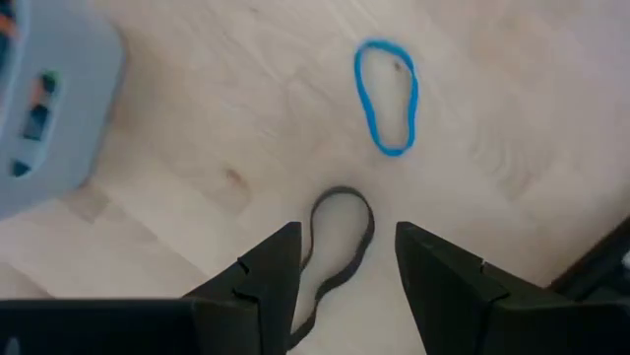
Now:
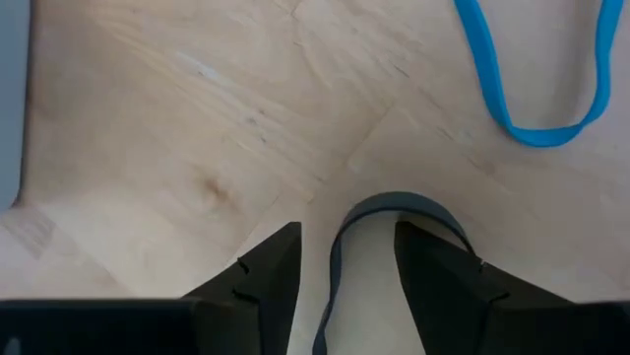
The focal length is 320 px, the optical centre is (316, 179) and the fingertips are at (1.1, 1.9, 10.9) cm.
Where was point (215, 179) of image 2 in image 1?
[234, 169]
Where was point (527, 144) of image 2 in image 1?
[388, 154]
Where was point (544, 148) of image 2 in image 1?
[394, 156]
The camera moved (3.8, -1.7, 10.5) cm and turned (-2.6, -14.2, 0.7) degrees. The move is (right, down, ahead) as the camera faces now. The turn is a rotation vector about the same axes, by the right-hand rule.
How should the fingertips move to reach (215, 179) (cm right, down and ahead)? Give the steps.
Match in image 1: (234, 169)
Lens distortion: small
With the camera's turn undone = (234, 169) rotated by (2.6, 14.2, -0.7) degrees = (315, 155)
Shift in x = 315 - 215 = 100 px
Pixels from centre = 315 - 316 = -1 px
Depth = (focal length * move right - pixels from centre * move ahead) / shift = (320 * 3.8 - (-1) * 10.5) / 100 = (1216 - (-10.5)) / 100 = 1226.5 / 100 = 12.3 cm
Right of the camera = (x - centre x) * depth / focal length = (215 - 316) * 12.3 / 320 = -3.9 cm
Down from the camera = (y - centre y) * depth / focal length = (179 - 179) * 12.3 / 320 = 0.0 cm
Offset = (right, down, depth) - fingertips = (-3.9, 0.0, 12.3) - (1.1, 1.9, 10.9) = (-5.0, -1.9, 1.4) cm
Would closing now pinch that exact spot? no
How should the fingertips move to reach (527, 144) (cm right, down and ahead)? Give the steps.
Match in image 1: (388, 154)
Lens distortion: small
With the camera's turn undone = (388, 154) rotated by (2.6, 14.2, -0.7) degrees = (478, 135)
Shift in x = 478 - 527 = -49 px
Pixels from centre = 478 - 316 = 162 px
Depth = (focal length * move right - pixels from centre * move ahead) / shift = (320 * 3.8 - 162 * 10.5) / (-49) = (1216 - 1701) / (-49) = -485 / (-49) = 9.9 cm
Right of the camera = (x - centre x) * depth / focal length = (527 - 316) * 9.9 / 320 = 6.5 cm
Down from the camera = (y - centre y) * depth / focal length = (144 - 179) * 9.9 / 320 = -1.1 cm
Offset = (right, down, depth) - fingertips = (6.5, -1.1, 9.9) - (1.1, 1.9, 10.9) = (5.4, -3.0, -1.0) cm
Would closing now pinch that exact spot? no
